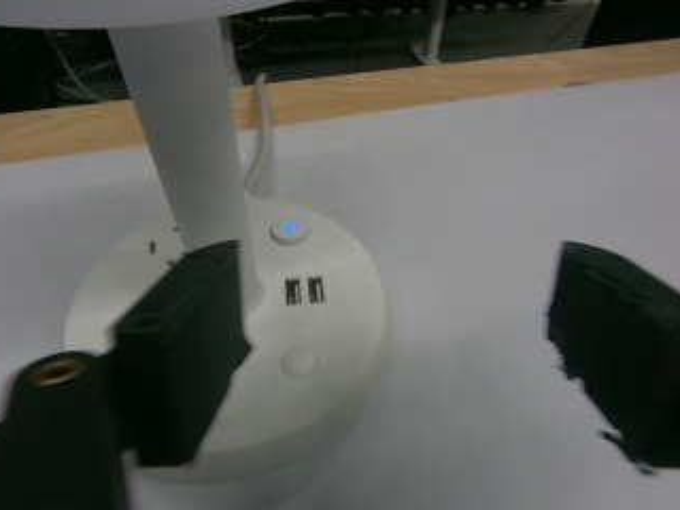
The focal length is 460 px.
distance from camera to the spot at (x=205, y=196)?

~12.8 centimeters

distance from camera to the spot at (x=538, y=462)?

~16.4 centimeters

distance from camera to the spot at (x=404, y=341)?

~19.7 centimeters

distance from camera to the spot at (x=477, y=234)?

~24.2 centimeters

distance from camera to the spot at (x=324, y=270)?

~18.4 centimeters

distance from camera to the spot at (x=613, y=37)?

~113.6 centimeters

